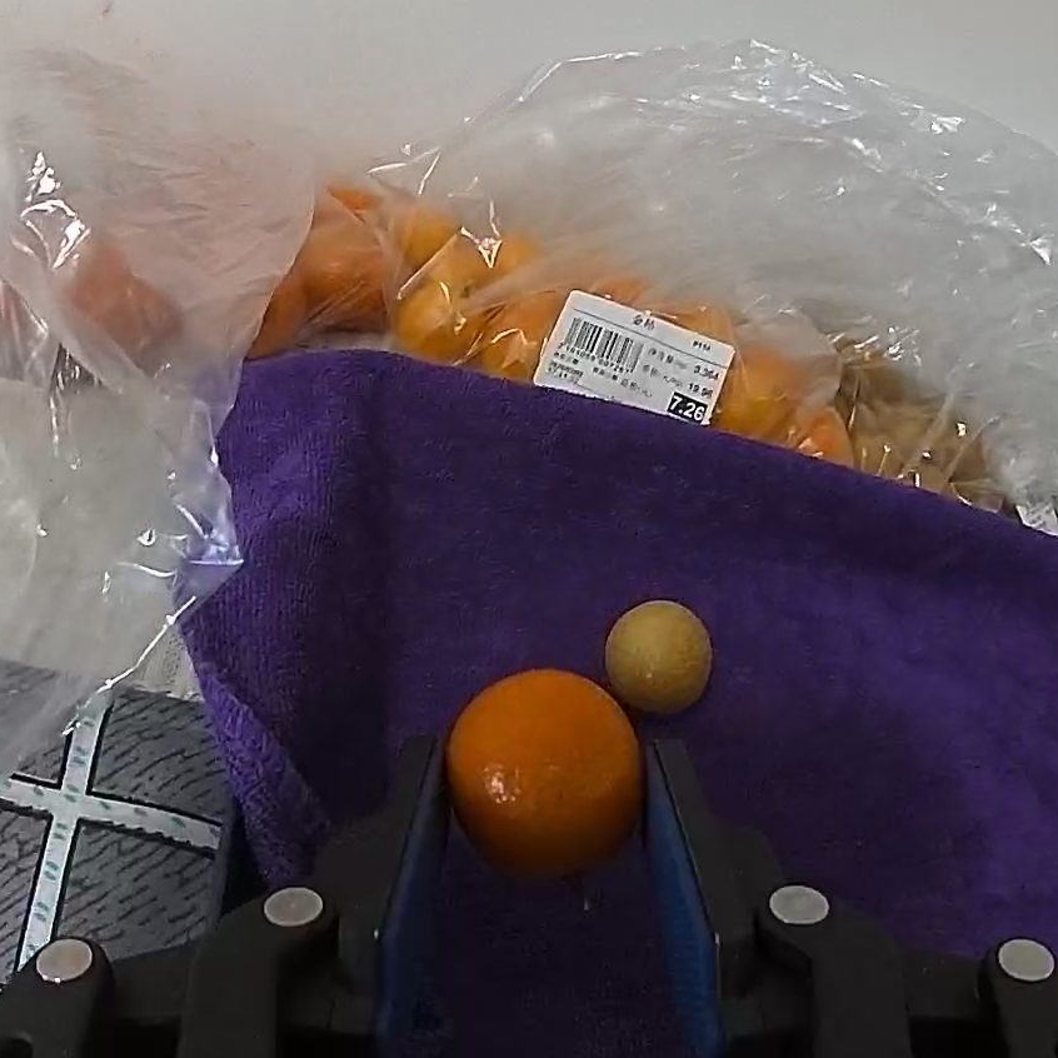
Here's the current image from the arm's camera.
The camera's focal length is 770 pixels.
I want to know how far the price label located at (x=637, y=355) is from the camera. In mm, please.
About 238 millimetres from the camera.
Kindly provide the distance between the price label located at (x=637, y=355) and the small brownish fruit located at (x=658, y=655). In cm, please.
Estimated: 12 centimetres.
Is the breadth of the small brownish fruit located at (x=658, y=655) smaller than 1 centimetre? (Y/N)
N
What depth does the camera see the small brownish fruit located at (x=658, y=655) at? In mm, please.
Roughly 159 millimetres from the viewpoint.
